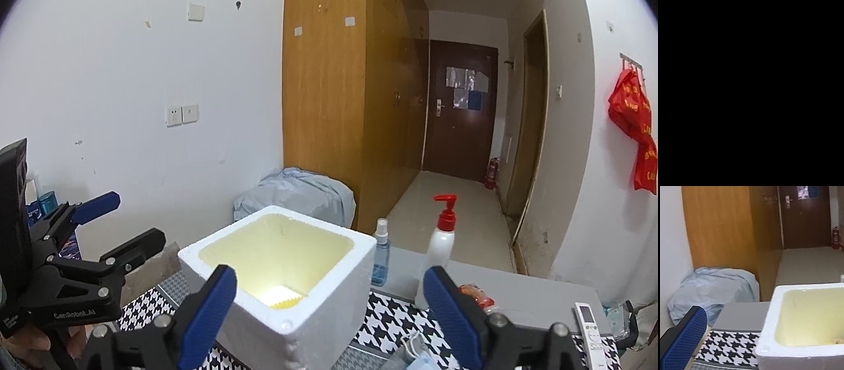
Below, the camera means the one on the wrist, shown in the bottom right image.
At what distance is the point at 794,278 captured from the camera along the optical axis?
2577 mm

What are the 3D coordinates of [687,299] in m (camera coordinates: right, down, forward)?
(-0.447, 0.158, 1.252)

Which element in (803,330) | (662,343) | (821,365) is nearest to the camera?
(662,343)

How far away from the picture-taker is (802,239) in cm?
382.8

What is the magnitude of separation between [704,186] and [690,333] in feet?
4.939

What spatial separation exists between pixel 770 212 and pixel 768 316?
240.8cm

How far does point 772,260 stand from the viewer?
7.801 ft

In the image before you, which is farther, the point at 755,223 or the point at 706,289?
the point at 755,223

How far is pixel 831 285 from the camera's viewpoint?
0.311 meters

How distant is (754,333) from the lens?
1.573 feet

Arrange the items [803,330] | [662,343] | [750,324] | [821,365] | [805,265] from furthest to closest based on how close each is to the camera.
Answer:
[805,265], [750,324], [803,330], [821,365], [662,343]

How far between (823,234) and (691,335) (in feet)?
13.148

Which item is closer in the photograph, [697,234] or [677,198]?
[677,198]

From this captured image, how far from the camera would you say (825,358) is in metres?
0.175

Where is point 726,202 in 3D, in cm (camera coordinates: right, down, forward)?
(-21.1, -57.4, 137.0)

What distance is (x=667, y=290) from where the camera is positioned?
1280mm

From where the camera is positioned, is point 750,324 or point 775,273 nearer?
point 750,324

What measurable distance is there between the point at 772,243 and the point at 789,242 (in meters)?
1.570

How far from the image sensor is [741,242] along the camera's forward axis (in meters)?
1.473

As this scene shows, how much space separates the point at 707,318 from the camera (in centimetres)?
116.3

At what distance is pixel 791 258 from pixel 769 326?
10.661ft

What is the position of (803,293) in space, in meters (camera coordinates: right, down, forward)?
(0.089, 0.028, 0.323)

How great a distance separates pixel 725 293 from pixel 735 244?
440 millimetres
